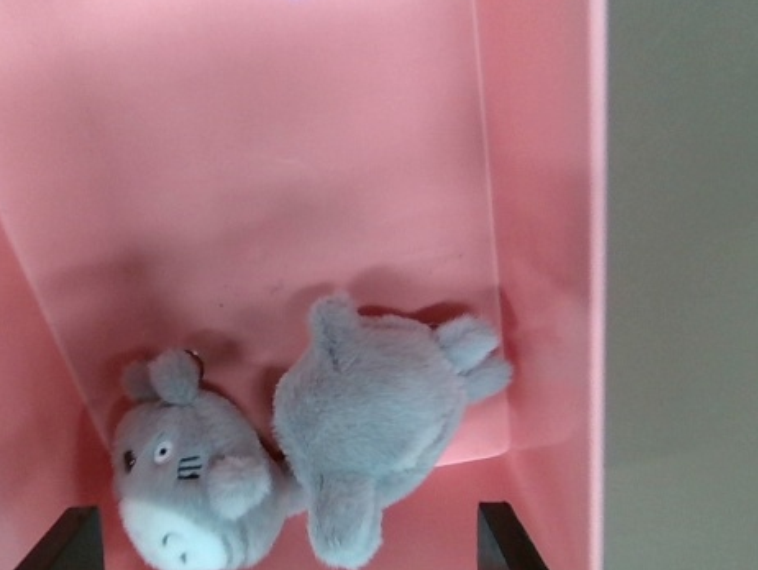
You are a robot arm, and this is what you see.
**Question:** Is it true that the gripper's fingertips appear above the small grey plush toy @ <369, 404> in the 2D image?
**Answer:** no

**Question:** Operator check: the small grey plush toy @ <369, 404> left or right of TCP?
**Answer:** right

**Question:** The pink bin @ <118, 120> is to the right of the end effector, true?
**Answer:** no

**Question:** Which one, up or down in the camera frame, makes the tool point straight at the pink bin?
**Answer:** up

